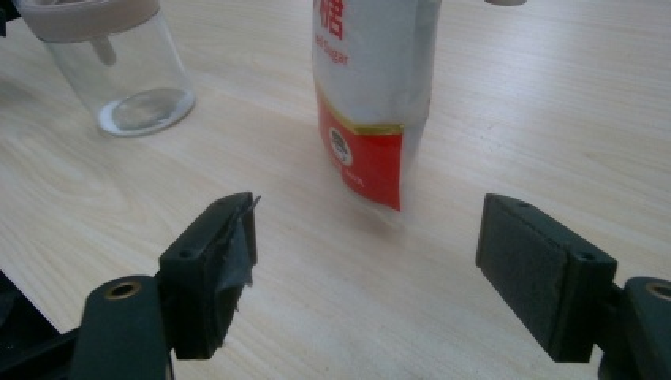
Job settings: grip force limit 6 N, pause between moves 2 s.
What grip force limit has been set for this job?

6 N

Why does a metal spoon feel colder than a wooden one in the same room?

Metal conducts heat away from your hand faster than wood does.

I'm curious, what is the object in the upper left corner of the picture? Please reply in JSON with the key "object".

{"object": "clear jar with a lid"}

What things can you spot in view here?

Sugar bag, clear jar, gripper fingers, light wood-look surface

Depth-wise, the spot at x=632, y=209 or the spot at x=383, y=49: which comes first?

the spot at x=383, y=49

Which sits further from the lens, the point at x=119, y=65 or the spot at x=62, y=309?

the point at x=119, y=65

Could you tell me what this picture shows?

A dark two-fingered gripper is open over a light wood-look surface, facing a red and white bag of sugar with a clear lidded jar off to the left.

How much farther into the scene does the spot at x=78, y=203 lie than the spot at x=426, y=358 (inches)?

3.0 in

